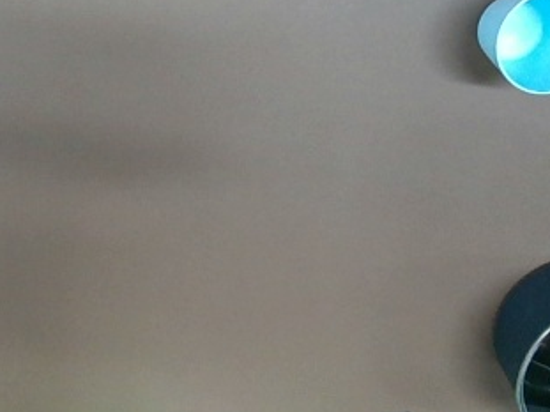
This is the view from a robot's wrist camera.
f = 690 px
(1) Camera-wise, the surface at (207, 83) or the surface at (48, 366), which is closer?
1. the surface at (207, 83) 2. the surface at (48, 366)
Solution: 1. the surface at (207, 83)
(2) Looking at this photo, what's the depth of the surface at (46, 359)?
1. 70.6 cm 2. 22.7 cm 3. 12.8 cm 4. 40.0 cm
Solution: 1. 70.6 cm
(3) What's the camera depth reading for the surface at (52, 292)?
1. 67.6 cm 2. 102.0 cm 3. 153.9 cm
Solution: 1. 67.6 cm
(4) i need the depth for the surface at (453, 106)
1. 30.7 cm 2. 61.3 cm
Solution: 2. 61.3 cm
